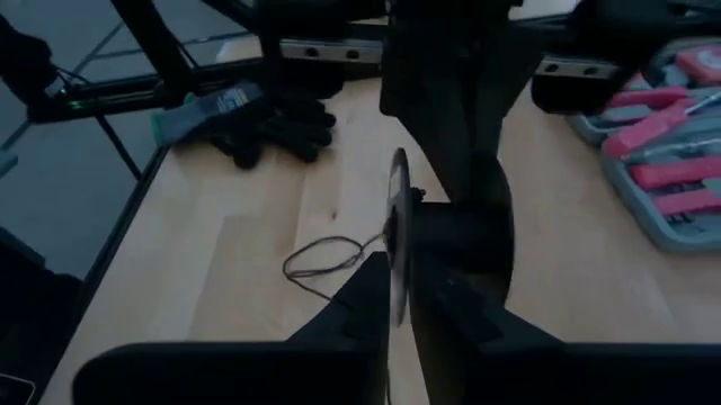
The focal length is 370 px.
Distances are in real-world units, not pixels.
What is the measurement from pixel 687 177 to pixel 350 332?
0.381 m

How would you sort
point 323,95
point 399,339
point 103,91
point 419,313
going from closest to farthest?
point 419,313 < point 323,95 < point 399,339 < point 103,91

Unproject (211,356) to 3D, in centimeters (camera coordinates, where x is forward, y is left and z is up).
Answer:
(3.4, 1.4, -1.5)

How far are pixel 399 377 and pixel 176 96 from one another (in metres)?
0.485

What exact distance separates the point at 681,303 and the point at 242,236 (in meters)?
0.377

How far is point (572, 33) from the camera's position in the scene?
0.168 m

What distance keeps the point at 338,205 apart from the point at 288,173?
8.1 centimetres

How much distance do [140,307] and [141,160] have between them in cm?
26.6

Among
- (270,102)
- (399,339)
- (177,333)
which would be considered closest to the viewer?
(399,339)

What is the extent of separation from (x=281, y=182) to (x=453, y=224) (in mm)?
315

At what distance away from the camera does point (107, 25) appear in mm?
3114

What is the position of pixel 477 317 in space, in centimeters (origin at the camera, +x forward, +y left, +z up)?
(6.6, -2.0, -2.1)

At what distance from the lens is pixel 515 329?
6.2cm

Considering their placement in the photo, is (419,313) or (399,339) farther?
(399,339)

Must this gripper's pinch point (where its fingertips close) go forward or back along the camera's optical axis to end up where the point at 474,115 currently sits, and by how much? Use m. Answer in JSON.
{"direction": "forward", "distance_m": 0.036}

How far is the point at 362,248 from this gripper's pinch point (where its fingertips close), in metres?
0.237

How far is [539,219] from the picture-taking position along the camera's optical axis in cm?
33.2

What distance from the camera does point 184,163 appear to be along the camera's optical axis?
0.465 meters

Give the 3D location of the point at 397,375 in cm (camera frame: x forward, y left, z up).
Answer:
(27.0, -2.5, -12.8)

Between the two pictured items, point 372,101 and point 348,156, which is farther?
point 372,101

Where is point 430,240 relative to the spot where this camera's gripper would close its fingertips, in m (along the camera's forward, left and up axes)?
(0.017, -0.013, 0.006)

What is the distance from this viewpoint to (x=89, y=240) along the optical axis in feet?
1.424

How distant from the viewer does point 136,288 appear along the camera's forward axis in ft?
1.163

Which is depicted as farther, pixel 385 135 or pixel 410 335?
pixel 385 135

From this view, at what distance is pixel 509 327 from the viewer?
0.204ft

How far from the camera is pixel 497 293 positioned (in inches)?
4.97

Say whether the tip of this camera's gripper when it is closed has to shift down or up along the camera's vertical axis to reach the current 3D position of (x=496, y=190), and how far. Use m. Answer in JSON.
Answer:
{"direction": "up", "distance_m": 0.023}
